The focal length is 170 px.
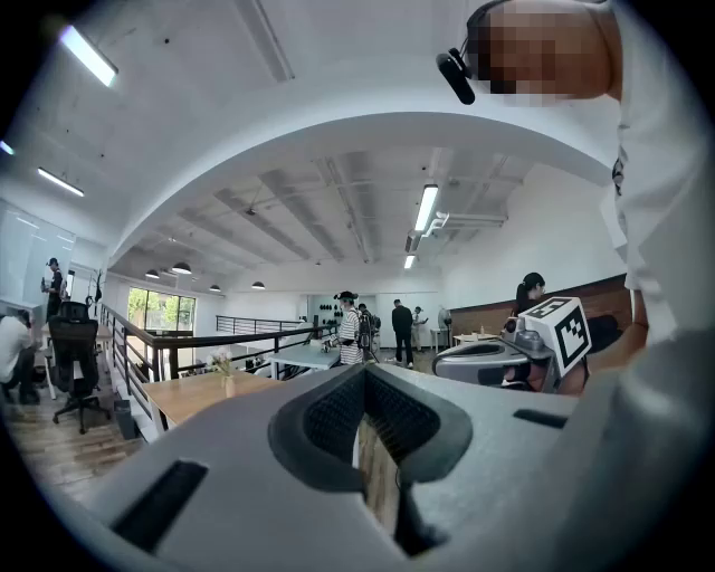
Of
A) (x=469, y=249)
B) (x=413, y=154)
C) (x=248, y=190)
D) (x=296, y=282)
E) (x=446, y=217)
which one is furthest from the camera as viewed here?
(x=296, y=282)

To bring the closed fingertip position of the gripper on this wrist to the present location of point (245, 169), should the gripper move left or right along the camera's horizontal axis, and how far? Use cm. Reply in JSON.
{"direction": "left", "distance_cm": 75.7}

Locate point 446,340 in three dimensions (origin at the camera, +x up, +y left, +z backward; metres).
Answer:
(-2.059, -3.071, -5.446)

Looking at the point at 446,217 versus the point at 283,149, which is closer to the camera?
the point at 283,149

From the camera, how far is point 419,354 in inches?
195.05

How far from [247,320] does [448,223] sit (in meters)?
7.714

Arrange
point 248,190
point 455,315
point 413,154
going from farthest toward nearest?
point 455,315
point 248,190
point 413,154

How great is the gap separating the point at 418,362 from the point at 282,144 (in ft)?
16.160

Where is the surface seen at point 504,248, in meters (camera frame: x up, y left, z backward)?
(0.630, -2.670, -2.526)

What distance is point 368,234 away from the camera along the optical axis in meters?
4.521

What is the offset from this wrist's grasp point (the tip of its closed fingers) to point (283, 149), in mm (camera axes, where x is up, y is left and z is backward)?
(813, 444, -650)

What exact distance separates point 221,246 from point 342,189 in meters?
5.243

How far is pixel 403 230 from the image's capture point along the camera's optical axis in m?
4.331

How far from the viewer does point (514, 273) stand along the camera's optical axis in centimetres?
229.7

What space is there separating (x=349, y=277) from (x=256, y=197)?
4.094 meters

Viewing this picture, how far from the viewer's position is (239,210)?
2.452 m

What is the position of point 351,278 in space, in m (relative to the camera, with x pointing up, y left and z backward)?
(0.145, 0.328, -6.339)

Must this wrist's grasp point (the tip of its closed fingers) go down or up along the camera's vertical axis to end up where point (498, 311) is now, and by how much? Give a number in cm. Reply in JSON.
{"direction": "down", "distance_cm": 52.6}

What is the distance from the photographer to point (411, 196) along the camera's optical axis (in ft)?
9.718

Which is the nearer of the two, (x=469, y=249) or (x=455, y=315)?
(x=469, y=249)

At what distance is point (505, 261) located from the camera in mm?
2529

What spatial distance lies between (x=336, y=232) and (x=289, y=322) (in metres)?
3.854

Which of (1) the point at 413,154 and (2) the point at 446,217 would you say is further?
(2) the point at 446,217

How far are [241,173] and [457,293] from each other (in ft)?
18.311

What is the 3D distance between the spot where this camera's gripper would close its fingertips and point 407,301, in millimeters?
6137

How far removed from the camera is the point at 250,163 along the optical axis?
0.814 m

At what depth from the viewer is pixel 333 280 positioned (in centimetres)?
637.7
